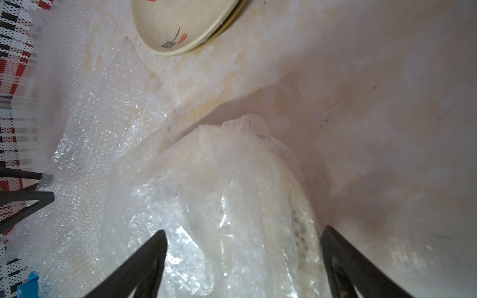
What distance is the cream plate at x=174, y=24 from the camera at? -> 16.1 cm.
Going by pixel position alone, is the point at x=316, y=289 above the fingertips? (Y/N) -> N.
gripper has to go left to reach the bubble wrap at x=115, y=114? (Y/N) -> Y.
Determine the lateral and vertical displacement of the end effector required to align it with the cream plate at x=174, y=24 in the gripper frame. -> Left 6.4 cm, then up 11.4 cm.
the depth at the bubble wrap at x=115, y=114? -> 23.5 cm.
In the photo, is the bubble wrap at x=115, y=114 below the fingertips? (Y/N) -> N.
